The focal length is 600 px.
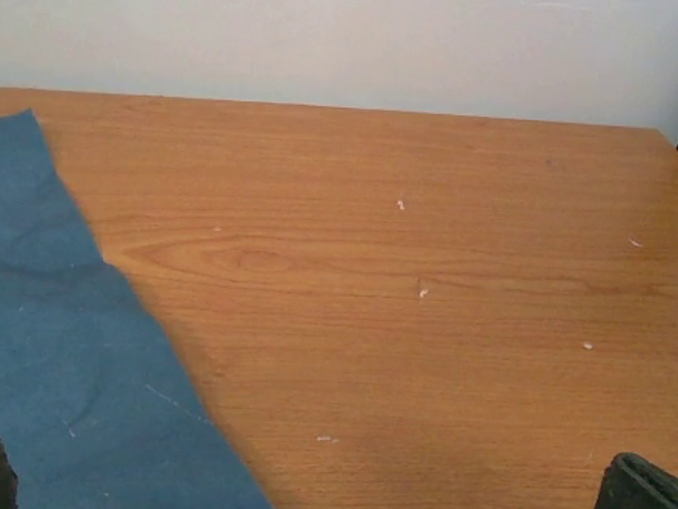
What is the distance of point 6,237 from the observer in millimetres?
292

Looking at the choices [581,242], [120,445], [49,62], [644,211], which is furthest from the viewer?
[49,62]

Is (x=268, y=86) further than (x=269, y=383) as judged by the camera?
Yes

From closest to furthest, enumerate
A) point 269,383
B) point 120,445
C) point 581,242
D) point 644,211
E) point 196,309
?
point 120,445, point 269,383, point 196,309, point 581,242, point 644,211

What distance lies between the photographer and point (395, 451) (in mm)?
222

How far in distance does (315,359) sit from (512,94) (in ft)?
0.990

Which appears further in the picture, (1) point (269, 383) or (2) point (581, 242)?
(2) point (581, 242)

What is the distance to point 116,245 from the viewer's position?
0.299m

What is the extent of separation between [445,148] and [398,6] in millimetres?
105

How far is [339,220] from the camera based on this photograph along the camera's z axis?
33.6 cm

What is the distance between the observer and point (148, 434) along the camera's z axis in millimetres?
212

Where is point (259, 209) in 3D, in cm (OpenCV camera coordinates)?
(-4.5, -2.5, 33.7)

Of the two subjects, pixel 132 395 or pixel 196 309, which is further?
pixel 196 309

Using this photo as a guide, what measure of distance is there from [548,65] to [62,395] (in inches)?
15.56

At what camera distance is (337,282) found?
0.967 feet

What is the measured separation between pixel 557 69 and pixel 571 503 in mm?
336

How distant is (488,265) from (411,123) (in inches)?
6.40

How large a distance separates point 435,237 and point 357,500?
6.50 inches

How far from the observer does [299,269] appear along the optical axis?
0.299 m

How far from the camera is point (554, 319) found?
0.949ft

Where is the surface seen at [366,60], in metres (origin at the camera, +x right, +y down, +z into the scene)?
(0.020, -0.142, 0.446)

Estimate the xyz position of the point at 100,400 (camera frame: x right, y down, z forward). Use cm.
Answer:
(-9.0, 5.5, 22.1)

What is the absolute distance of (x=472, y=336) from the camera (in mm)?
274
